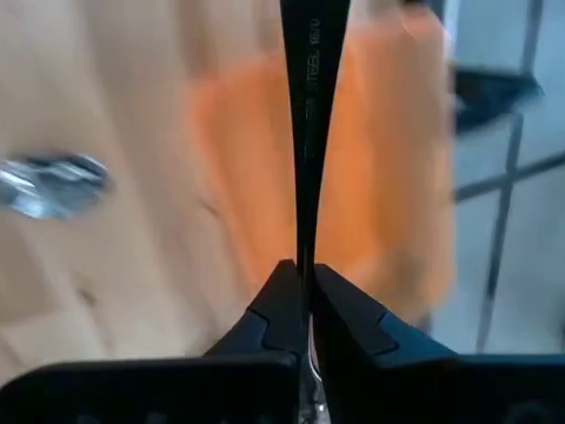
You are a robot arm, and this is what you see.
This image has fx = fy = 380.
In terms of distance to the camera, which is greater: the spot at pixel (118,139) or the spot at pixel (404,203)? The spot at pixel (404,203)
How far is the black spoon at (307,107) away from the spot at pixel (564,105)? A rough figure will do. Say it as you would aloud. Two hundred seventeen centimetres
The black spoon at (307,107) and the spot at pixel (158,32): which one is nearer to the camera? The black spoon at (307,107)
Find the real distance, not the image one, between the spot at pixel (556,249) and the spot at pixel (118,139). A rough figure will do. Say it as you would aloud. Two hundred sixty-six centimetres
